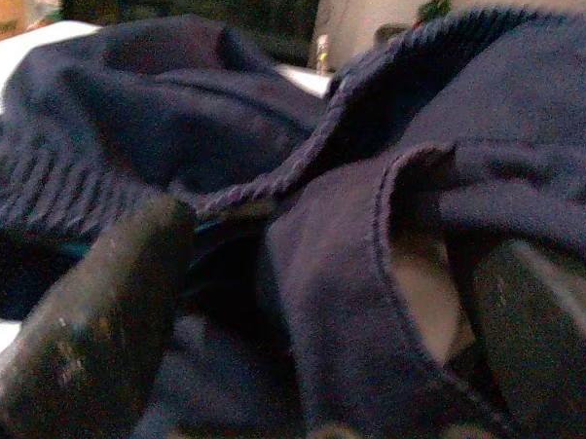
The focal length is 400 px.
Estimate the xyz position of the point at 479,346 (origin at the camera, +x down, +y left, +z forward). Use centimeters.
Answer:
(3.1, -4.5, 9.6)

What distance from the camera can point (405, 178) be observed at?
0.090m

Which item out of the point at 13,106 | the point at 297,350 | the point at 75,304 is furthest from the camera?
the point at 13,106

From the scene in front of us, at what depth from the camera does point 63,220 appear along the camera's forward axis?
0.314ft

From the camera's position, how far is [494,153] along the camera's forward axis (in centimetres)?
8.6

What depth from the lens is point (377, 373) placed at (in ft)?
0.244

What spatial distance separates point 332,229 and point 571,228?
4.5 cm

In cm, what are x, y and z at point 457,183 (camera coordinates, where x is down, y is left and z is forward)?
(-0.8, -3.7, 8.9)

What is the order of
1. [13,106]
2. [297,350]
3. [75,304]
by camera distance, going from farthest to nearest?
[13,106]
[297,350]
[75,304]

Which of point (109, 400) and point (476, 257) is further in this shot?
point (476, 257)

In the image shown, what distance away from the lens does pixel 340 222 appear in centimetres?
8.4

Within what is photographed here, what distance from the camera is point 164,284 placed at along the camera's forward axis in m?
0.075

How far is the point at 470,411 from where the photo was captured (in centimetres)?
7.3

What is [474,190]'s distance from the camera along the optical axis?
0.283 ft

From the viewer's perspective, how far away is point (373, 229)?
0.077 m

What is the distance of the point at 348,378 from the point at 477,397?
0.078ft

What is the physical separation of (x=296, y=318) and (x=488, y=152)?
0.055 meters

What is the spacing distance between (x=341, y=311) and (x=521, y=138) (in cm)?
6.3

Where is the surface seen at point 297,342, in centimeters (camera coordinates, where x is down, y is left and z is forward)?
(2.5, -0.1, 8.1)

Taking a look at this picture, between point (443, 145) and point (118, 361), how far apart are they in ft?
0.254

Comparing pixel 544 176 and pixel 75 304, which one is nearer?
pixel 75 304

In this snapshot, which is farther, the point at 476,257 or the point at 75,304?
the point at 476,257

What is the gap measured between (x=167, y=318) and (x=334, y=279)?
0.033 m
